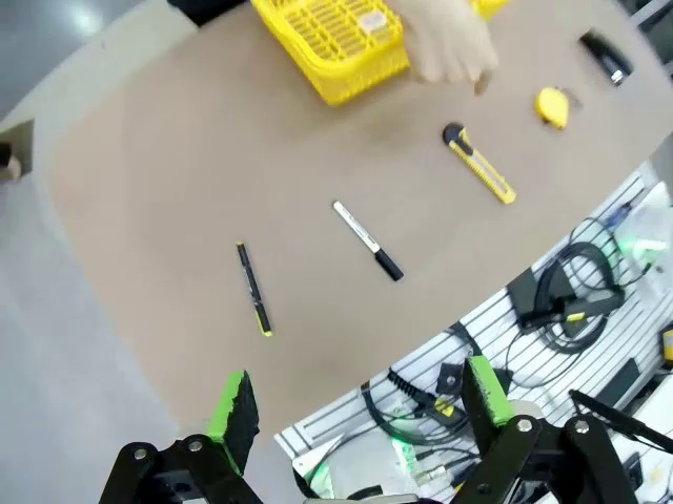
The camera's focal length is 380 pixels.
Could you check if the spot at 510,330 is closer to the camera than 10 inches? Reply YES or NO.
NO
What's the depth to the spot at 260,144? Report lengths in inches.
20.1 inches
For the spot at 542,300 and the spot at 562,155, how much farther from the camera is the first? Report lengths in inches.
5.0 inches
what depth is the spot at 497,105 at
Report lengths in inches.
20.6 inches
